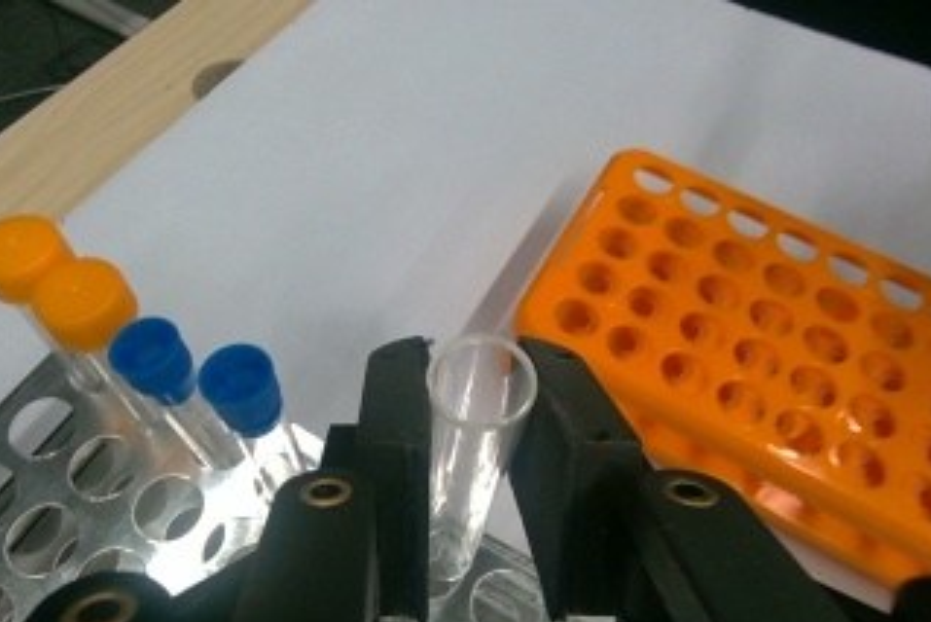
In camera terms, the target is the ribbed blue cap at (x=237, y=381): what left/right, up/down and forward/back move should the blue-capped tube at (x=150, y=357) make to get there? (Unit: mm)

21 millimeters to the right, 5 millimeters down, 6 millimeters back

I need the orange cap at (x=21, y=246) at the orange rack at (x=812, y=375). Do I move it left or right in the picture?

Right

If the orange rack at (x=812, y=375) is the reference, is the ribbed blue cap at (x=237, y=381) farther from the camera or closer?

Closer

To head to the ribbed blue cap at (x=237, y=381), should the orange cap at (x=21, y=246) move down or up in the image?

Down

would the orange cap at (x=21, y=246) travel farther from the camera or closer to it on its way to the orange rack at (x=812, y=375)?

Farther

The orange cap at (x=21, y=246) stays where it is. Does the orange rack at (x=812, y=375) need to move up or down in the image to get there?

Up

